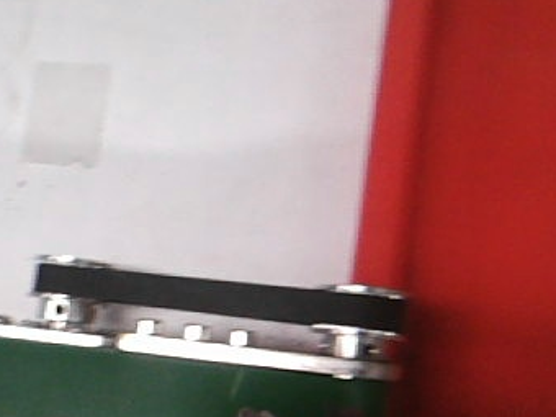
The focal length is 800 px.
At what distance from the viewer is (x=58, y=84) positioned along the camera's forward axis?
0.312 metres

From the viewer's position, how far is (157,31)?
0.316 metres

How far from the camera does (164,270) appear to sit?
300 millimetres

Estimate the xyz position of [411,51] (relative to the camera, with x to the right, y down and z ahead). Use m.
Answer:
(0.044, -0.053, 0.283)

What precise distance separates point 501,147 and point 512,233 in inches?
1.24

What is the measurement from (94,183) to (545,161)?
0.166 meters

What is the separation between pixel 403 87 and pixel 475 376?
0.341 feet

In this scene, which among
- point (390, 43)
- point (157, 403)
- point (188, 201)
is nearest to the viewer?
point (157, 403)

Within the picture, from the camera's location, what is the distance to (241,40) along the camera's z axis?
0.316 m

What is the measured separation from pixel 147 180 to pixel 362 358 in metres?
0.122

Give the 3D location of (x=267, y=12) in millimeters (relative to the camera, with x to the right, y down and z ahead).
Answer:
(-5, -75, 318)

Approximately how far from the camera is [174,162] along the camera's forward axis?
0.307 meters

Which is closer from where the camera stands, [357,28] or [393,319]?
[393,319]

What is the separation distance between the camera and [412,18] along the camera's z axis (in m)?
0.285

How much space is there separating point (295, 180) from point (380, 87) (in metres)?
0.048

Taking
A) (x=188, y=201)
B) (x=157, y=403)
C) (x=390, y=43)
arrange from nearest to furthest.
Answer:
(x=157, y=403)
(x=390, y=43)
(x=188, y=201)

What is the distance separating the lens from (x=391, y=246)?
269 millimetres

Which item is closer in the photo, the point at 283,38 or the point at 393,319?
the point at 393,319

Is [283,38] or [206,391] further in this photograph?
[283,38]

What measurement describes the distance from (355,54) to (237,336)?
135 millimetres

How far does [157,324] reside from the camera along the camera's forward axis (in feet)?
0.771

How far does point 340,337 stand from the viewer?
22.5 cm

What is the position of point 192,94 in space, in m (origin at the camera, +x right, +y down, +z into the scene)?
(-0.033, -0.044, 0.312)
